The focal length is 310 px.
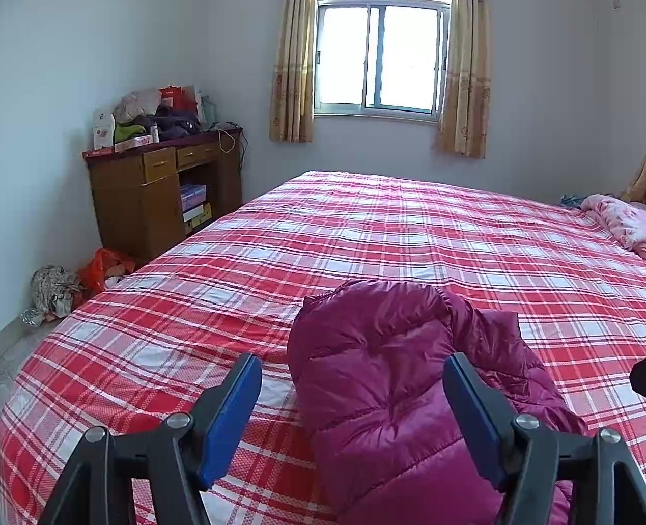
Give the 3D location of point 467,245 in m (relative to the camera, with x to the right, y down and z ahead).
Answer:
(0.355, -0.045, 0.718)

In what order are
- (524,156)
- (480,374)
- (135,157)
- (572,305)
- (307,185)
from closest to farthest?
(480,374) → (572,305) → (307,185) → (135,157) → (524,156)

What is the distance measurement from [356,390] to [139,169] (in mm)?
1716

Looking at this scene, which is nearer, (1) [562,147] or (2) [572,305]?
(2) [572,305]

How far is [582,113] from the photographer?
156.6 cm

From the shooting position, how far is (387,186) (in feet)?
4.196

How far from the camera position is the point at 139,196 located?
151.7cm

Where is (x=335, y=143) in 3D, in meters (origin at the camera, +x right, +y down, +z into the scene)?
(0.086, -0.915, 2.289)

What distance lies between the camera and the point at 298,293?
0.517 m

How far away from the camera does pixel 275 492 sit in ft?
0.696

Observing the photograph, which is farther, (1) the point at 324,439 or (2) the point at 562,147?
(2) the point at 562,147

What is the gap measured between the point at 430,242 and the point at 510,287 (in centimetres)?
23.3

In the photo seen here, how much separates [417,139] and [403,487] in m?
2.305

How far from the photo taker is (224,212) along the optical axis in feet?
7.864

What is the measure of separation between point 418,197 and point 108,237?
188.4 centimetres

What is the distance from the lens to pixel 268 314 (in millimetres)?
452

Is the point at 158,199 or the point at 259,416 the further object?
the point at 158,199

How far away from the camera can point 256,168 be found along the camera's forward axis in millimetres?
2524

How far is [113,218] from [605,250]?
8.093ft

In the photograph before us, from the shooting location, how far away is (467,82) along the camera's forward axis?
172.3cm

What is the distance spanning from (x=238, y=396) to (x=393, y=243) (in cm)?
66.3

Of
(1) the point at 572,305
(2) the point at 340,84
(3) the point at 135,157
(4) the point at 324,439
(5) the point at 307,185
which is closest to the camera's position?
(4) the point at 324,439

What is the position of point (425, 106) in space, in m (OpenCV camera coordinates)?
(0.744, -1.184, 2.065)
